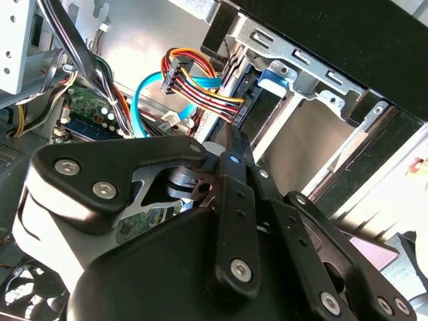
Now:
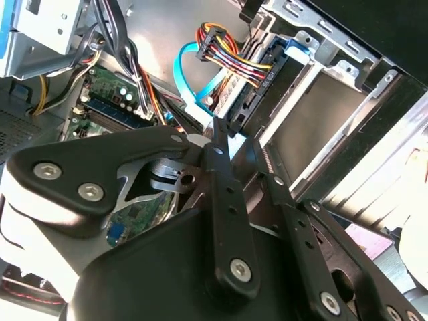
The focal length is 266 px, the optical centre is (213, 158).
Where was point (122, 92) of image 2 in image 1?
[104, 112]
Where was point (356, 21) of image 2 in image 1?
[336, 51]
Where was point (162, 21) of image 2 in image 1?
[141, 35]
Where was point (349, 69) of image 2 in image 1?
[333, 99]
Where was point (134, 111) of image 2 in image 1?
[117, 130]
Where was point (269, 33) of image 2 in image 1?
[245, 57]
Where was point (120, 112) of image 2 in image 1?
[102, 132]
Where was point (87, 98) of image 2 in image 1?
[67, 120]
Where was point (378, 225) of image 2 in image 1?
[382, 237]
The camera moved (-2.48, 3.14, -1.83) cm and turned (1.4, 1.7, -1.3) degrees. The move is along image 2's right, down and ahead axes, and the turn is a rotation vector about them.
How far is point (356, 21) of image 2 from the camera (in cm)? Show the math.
In image 1: (336, 51)
Lens distortion: small
With the camera's turn undone = (336, 51) rotated by (-1.4, -1.7, 1.3) degrees = (328, 62)
Parallax in y = 62 - 21 = 41 px
Pixels from centre = 62 - 158 = -96 px
Depth = (focal length * move down - pixels from centre * move ahead) / parallax = (266 * 3.14 - (-96) * (-1.83)) / 41 = (835.24 - 175.68) / 41 = 659.56 / 41 = 16.1 cm
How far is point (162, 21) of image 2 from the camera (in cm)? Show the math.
In image 1: (141, 35)
Lens distortion: small
With the camera's turn undone = (141, 35) rotated by (-1.4, -1.7, 1.3) degrees = (136, 40)
Parallax in x = 136 - 162 = -26 px
Pixels from centre = 136 - 213 = -77 px
Depth = (focal length * move right - pixels from centre * move ahead) / parallax = (266 * (-2.48) - (-77) * (-1.83)) / (-26) = (-659.68 - 140.91) / (-26) = -800.59 / (-26) = 30.8 cm
